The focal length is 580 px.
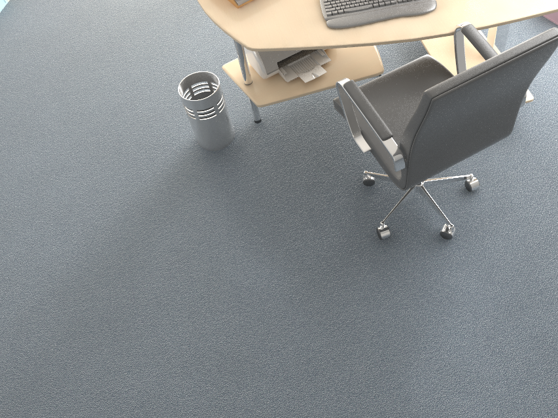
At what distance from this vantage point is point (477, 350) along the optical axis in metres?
2.27

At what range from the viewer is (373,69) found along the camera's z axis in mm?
2875

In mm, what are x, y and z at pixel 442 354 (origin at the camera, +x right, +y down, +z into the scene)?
(648, 576, 2284)

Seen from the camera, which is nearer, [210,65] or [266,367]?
[266,367]

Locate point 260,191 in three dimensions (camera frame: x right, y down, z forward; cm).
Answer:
(-9, -9, 289)

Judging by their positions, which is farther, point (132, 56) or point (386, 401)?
point (132, 56)

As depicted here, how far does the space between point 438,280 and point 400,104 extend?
764 mm

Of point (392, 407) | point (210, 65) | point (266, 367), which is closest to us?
point (392, 407)

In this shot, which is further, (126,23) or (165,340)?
(126,23)

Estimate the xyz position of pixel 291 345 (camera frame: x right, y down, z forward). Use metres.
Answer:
(0.05, 0.56, 2.40)

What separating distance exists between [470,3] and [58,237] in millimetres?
2191

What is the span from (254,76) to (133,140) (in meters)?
0.78

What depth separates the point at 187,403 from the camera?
2.32 metres

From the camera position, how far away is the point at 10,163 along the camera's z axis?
3260 millimetres

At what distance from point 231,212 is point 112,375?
91 centimetres

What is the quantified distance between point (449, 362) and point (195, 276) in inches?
45.8

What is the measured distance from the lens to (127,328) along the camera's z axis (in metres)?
2.56

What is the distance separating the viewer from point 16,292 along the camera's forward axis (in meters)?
2.75

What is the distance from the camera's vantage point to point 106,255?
2.80 meters

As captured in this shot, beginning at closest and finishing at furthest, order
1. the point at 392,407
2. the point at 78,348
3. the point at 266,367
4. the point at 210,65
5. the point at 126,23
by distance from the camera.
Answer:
the point at 392,407
the point at 266,367
the point at 78,348
the point at 210,65
the point at 126,23

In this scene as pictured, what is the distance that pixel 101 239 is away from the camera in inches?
113

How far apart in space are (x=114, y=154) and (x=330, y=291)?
146 centimetres

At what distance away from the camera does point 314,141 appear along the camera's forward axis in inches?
119
